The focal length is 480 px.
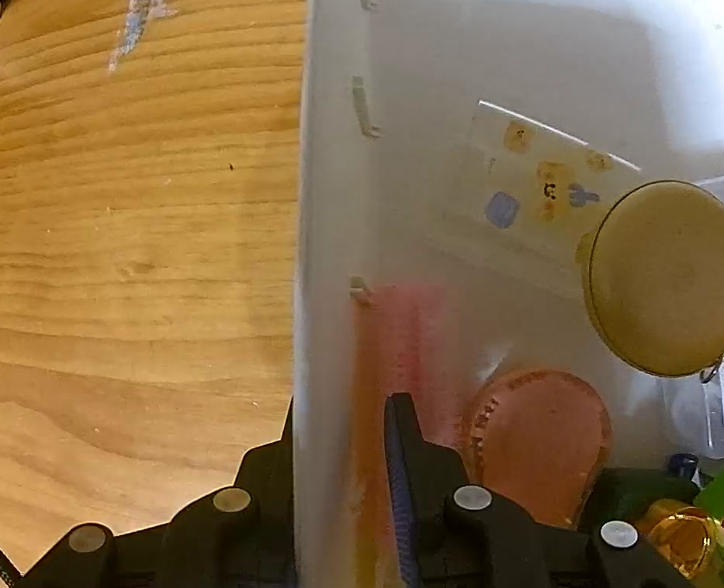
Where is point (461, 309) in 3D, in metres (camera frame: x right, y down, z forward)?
(0.032, 0.005, 0.152)

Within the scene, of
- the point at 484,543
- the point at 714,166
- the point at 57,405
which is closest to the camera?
the point at 484,543

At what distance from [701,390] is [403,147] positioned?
0.15 meters

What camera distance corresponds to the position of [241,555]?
7.0 centimetres

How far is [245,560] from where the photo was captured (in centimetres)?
6.9

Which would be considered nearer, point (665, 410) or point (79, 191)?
point (665, 410)

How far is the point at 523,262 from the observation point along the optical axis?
0.15 meters

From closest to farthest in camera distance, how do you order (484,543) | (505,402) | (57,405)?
(484,543) < (505,402) < (57,405)

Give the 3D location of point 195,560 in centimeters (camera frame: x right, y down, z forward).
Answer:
(-2.5, 4.2, 6.2)

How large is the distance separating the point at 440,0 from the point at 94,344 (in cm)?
21.8

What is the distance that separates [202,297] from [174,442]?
6.4cm

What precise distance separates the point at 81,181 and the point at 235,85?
9.0 cm

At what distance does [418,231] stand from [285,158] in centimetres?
7.3

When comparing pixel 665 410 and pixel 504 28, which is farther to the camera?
pixel 504 28

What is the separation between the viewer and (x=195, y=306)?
0.625 feet

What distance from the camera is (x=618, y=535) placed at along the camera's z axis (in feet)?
0.21

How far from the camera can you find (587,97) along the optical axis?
16.7 cm

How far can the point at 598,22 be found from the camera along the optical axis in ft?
0.56

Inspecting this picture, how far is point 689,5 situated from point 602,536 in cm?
25.0

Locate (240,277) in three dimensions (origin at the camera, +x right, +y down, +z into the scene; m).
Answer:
(-0.050, -0.007, 0.190)

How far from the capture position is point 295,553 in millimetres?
72

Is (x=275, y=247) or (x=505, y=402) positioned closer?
(x=505, y=402)

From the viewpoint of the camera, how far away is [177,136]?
0.20 metres
